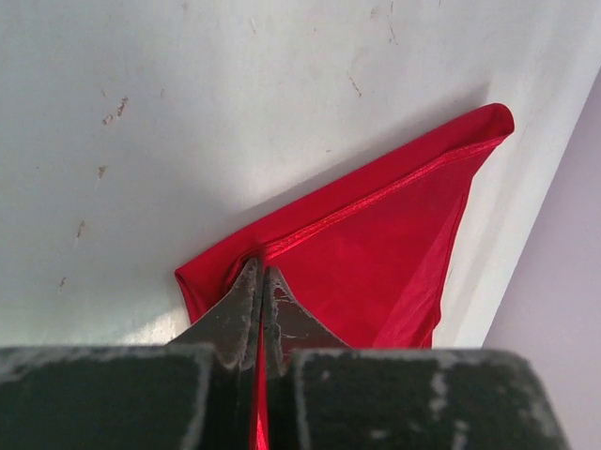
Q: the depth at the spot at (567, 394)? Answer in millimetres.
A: around 680 mm
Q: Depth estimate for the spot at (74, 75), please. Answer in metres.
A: around 0.081 m
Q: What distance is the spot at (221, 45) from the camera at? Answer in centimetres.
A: around 10.5 cm
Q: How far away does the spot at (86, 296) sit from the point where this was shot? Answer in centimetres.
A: around 10.2 cm
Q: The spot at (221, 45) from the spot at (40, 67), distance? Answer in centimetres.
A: around 4.6 cm
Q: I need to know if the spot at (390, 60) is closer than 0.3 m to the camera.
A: yes
